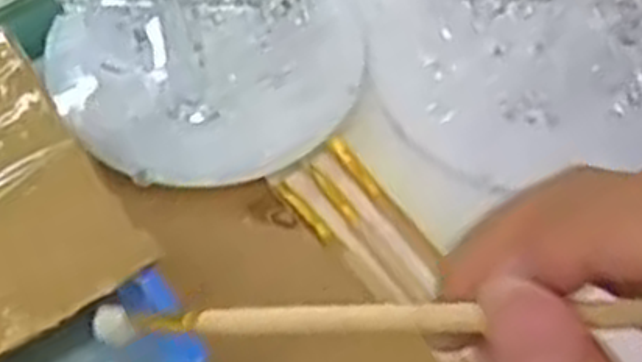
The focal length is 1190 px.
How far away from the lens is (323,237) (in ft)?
1.520

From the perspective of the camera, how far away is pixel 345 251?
1.506 ft

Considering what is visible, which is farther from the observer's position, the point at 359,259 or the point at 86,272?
the point at 359,259

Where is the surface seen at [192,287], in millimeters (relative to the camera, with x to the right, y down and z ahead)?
(-49, 41, 456)

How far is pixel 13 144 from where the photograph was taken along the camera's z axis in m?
0.409

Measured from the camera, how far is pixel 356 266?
45.6 centimetres

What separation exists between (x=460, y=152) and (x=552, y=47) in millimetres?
95

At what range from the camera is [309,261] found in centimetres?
45.9

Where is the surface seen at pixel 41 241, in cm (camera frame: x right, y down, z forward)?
(-9.3, 2.0, 39.3)

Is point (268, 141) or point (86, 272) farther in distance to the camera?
point (268, 141)

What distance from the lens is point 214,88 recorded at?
1.549 ft

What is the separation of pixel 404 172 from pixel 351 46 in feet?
0.181

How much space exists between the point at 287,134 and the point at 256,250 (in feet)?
0.160

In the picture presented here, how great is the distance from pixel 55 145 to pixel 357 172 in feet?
0.422

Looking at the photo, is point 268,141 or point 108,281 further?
point 268,141

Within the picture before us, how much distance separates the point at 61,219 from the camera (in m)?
0.398

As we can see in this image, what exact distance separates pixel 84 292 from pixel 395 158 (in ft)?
0.498

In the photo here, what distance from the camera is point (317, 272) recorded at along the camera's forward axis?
1.496ft

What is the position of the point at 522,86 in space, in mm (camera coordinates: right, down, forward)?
(78, -37, 475)

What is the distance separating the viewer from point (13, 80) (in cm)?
42.2
